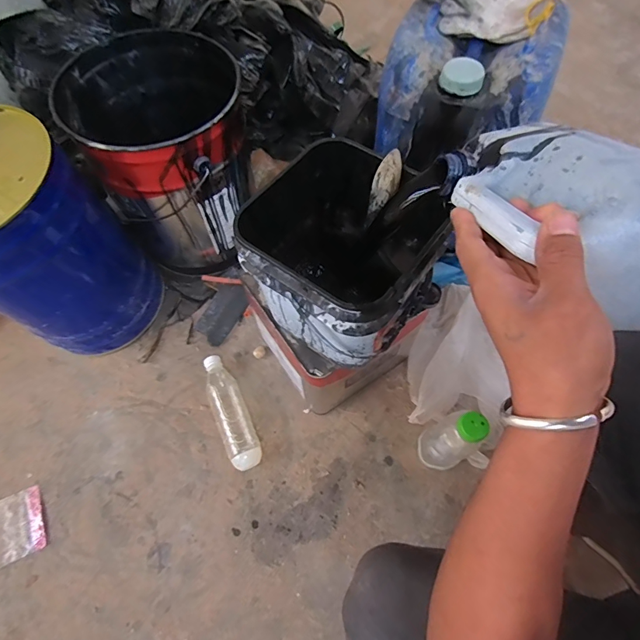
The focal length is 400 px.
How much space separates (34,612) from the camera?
2.096 feet

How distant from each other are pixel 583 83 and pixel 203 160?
1192 mm

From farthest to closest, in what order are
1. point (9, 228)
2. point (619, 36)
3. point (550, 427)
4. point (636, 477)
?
point (619, 36), point (9, 228), point (636, 477), point (550, 427)

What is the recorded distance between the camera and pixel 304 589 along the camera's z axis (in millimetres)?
649

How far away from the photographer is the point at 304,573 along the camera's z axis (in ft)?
2.163

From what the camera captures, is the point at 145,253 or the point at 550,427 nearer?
the point at 550,427

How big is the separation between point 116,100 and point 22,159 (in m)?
0.271

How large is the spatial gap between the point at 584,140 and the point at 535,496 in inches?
10.22

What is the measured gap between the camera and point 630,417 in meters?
0.461

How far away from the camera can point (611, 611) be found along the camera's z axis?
0.420m

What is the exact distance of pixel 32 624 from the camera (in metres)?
0.631

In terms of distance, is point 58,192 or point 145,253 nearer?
point 58,192

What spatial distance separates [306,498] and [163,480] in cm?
26.0

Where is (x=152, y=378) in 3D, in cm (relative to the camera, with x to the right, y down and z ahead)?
(-33.3, 11.7, 80.3)

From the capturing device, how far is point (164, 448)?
0.751 m

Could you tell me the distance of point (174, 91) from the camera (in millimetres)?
797

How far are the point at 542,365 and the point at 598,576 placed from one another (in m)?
0.654

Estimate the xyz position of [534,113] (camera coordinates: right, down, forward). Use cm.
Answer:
(32.8, -31.6, 61.6)

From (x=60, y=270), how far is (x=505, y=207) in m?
0.678

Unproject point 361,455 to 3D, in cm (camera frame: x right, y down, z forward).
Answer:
(7.7, 24.9, 74.2)

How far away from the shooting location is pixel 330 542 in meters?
0.681

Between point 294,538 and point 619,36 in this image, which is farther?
point 619,36

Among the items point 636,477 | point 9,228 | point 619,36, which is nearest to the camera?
point 636,477
